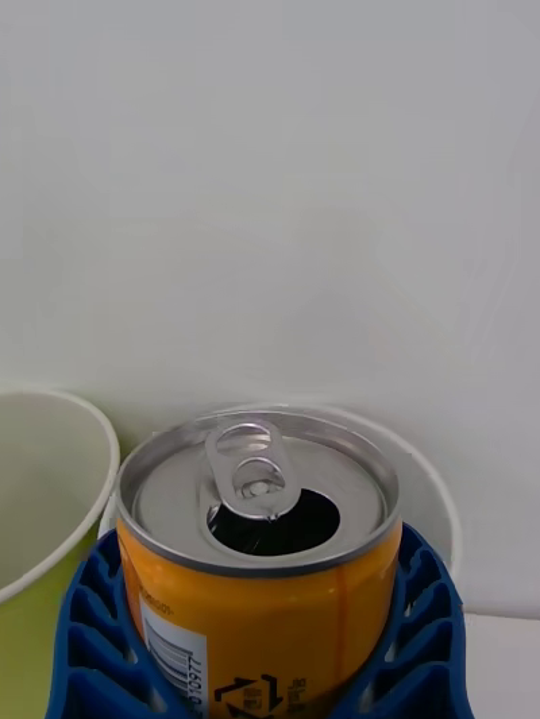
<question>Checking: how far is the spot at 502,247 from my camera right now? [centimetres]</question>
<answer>The spot at 502,247 is at a depth of 31.7cm.</answer>
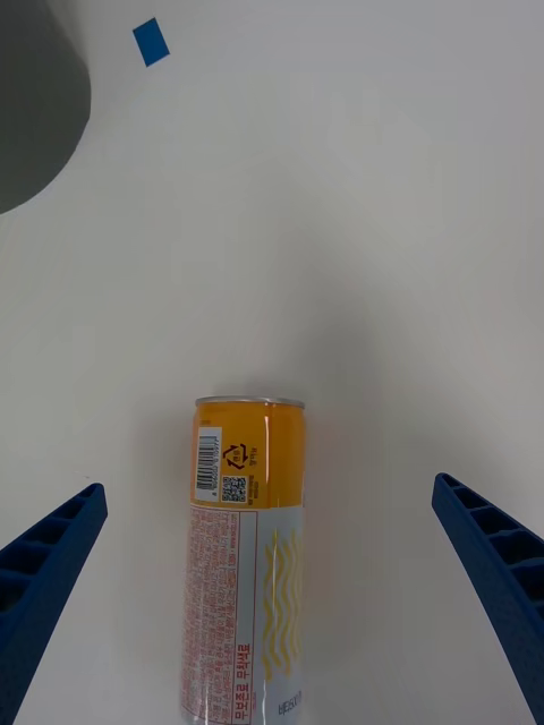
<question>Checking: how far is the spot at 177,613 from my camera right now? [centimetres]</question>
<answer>The spot at 177,613 is at a depth of 22.9cm.</answer>
